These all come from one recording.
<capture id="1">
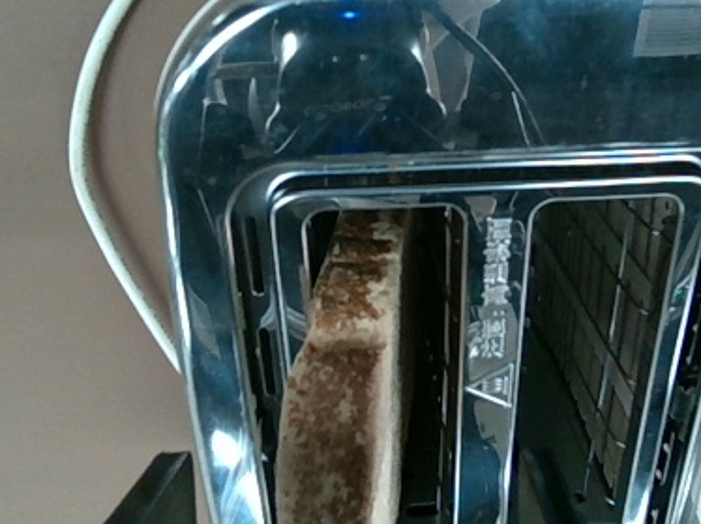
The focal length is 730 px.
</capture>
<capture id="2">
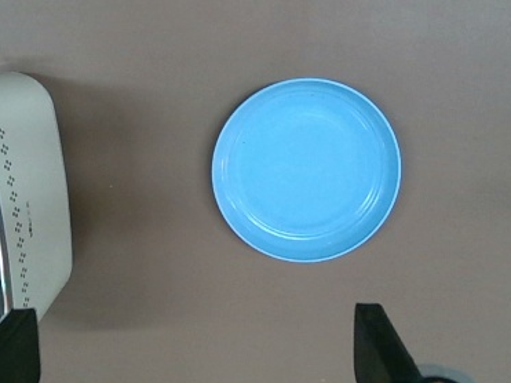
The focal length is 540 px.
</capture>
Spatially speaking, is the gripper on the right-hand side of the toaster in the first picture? no
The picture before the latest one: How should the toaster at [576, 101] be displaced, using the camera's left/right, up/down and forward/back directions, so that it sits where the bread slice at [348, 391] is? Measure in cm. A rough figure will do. left by 5 cm, then down by 6 cm, then back by 0 cm
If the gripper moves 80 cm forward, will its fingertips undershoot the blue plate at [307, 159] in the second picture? no
